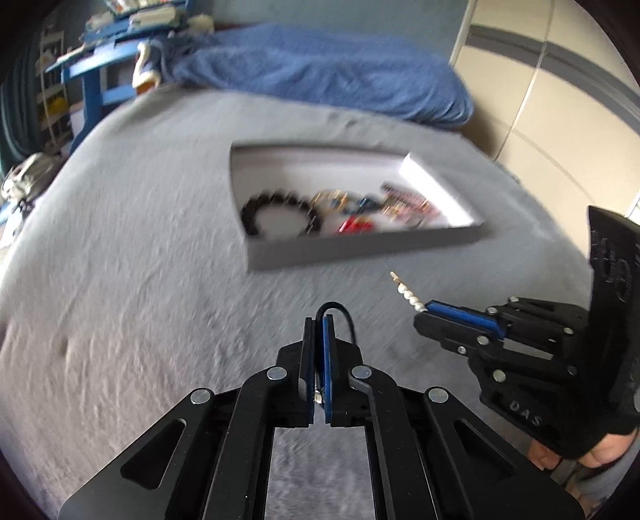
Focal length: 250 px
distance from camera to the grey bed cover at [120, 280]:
6.1 inches
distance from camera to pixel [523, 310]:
4.9 inches
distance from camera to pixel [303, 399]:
2.8 inches
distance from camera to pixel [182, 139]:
13.5 inches
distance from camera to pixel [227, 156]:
12.7 inches
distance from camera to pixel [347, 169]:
13.7 inches
